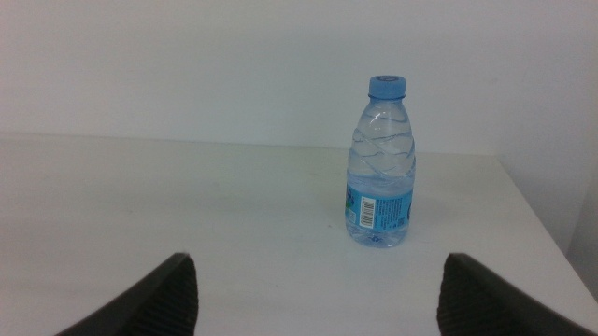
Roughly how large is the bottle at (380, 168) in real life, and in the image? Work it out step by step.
Physical size ≈ 16.3 cm
Endpoints: (374, 245), (389, 75)
Size in the image = √((389 - 374)² + (245 - 75)²) = 171 px
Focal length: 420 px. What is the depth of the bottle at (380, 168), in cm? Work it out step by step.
Depth = focal length × physical size / size in the image = 420 × 16.3 / 171 = 40.0 cm
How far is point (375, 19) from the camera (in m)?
0.56
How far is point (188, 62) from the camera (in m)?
0.61
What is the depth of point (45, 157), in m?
0.64
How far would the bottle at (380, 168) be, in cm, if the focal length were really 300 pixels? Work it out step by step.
Depth = focal length × physical size / size in the image = 300 × 16.3 / 171 = 28.6 cm
